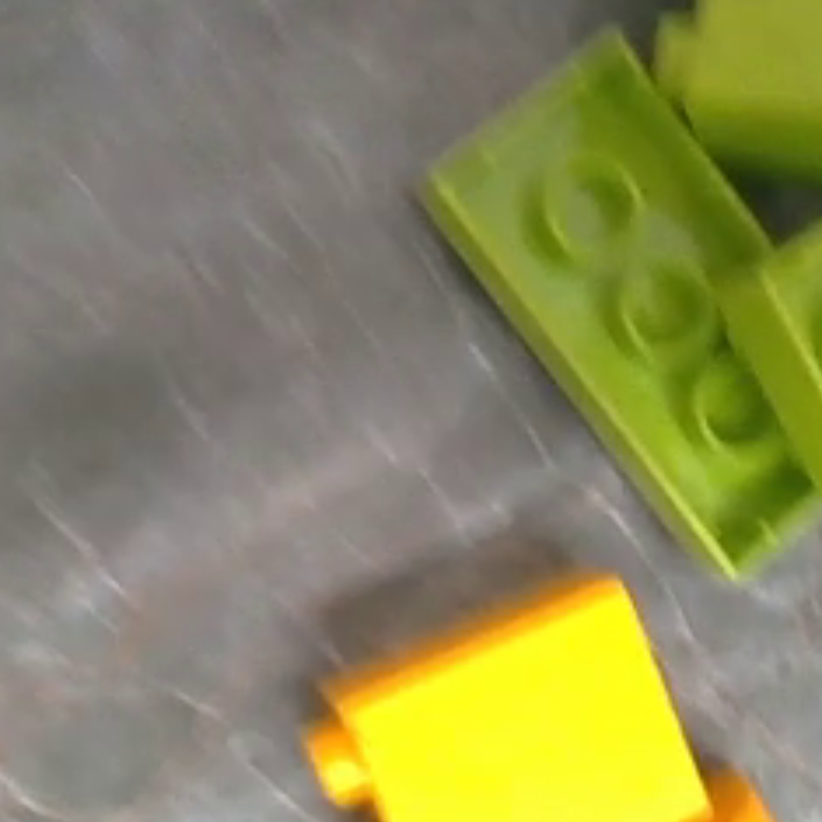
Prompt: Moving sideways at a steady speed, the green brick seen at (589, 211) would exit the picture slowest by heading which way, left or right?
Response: left

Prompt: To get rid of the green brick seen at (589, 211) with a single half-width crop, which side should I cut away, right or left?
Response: right

